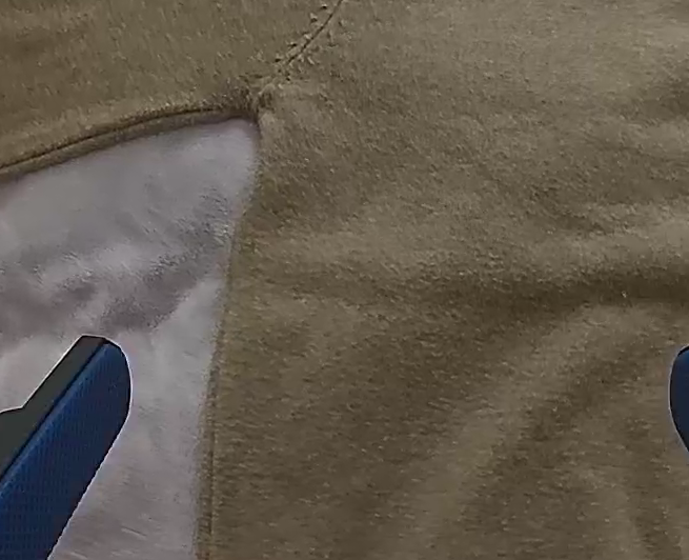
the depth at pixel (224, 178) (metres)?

About 0.32 metres.

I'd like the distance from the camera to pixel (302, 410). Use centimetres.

Its depth is about 29 centimetres.

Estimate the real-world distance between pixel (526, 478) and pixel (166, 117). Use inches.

It's about 10 inches.

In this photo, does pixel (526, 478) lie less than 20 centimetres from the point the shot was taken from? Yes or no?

No.

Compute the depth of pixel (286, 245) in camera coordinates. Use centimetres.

Pixel (286, 245) sits about 31 centimetres away.

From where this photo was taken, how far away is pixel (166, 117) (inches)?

13 inches from the camera.

